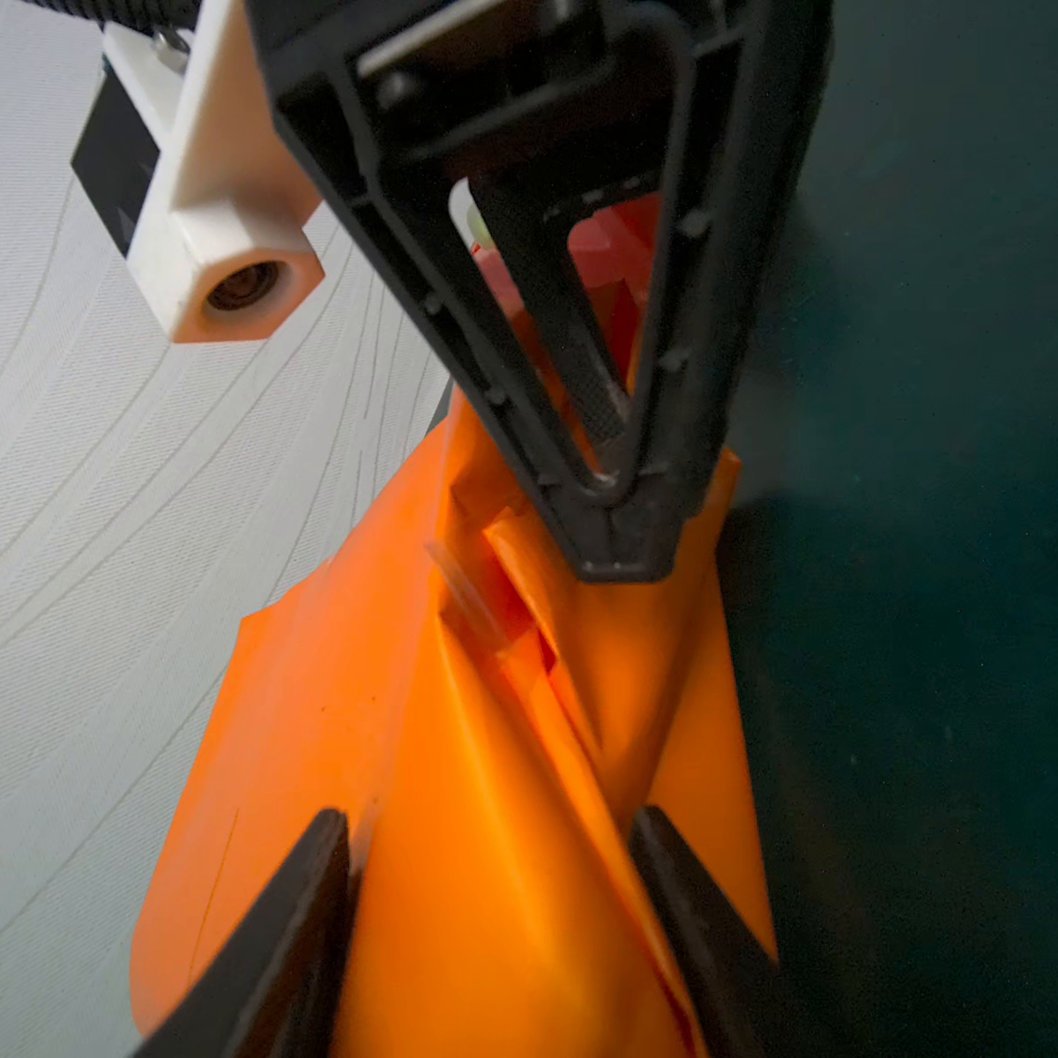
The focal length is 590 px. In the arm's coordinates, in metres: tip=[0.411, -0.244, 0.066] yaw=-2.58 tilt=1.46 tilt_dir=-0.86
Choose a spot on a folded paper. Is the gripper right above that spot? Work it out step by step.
Folded paper: at (475, 734)
Going straight down, the gripper lands at: (727, 935)
Gap right in the image ~ 0.028 m, ignoring height (the point only appears left of the landing spot because of the viewpoint)
Gap up in the image ~ -0.004 m
Image right, in the arm's axes = (cos(yaw), sin(yaw)) = (cos(-2.58), sin(-2.58)) = (-0.846, -0.533)
Image up, in the arm's axes = (-sin(yaw), cos(yaw)) = (0.533, -0.846)
Move = gap right * image right + gap up * image up = 0.028 * (-0.846, -0.533) + (-0.004) * (0.533, -0.846) = (-0.026, -0.012) m
Target = tip + move = (0.411, -0.244) + (-0.026, -0.012) = (0.385, -0.256) m
Length of the move = sqrt((-0.026)**2 + (-0.012)**2) = 0.029 m
Lined up (within 0.02 m)? 0.029 >= 0.02, so no
